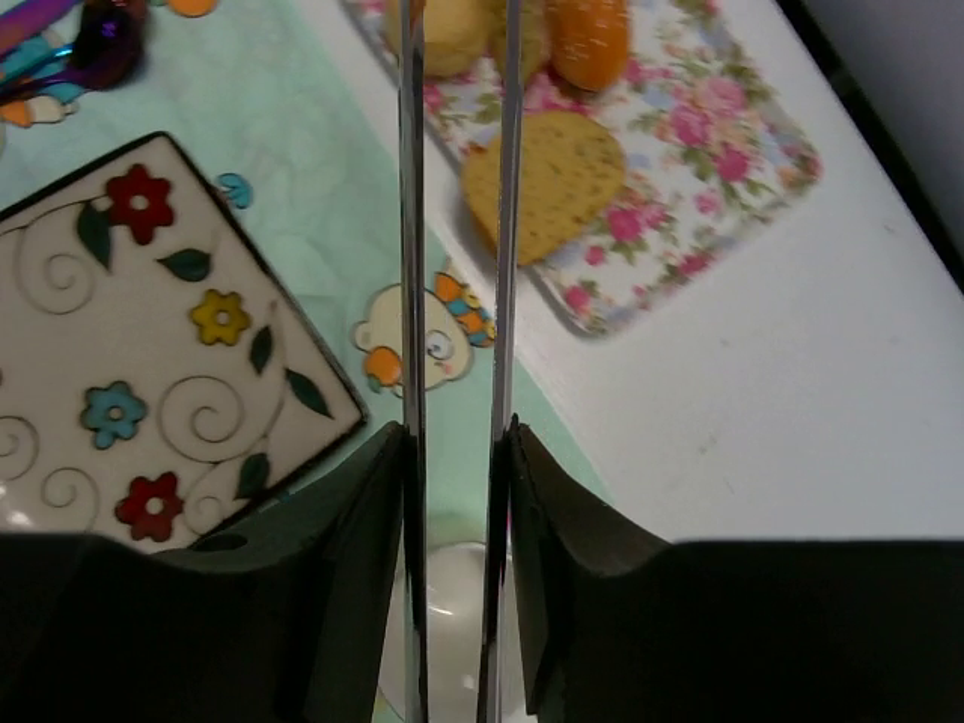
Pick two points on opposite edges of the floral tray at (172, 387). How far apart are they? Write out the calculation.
Physical size ≈ 20.9 cm
Opposite edges: (21, 202), (216, 524)
Size in the image = √((216 − 21)² + (524 − 202)²) = 376 px
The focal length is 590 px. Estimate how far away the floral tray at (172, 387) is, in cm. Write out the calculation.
Distance = focal length × physical size / size in the image = 590 × 20.9 / 376 = 32.8 cm
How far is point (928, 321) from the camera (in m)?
0.423
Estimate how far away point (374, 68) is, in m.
0.376
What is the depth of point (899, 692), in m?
0.029
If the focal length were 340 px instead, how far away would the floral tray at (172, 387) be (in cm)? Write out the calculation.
Distance = focal length × physical size / size in the image = 340 × 20.9 / 376 = 18.9 cm
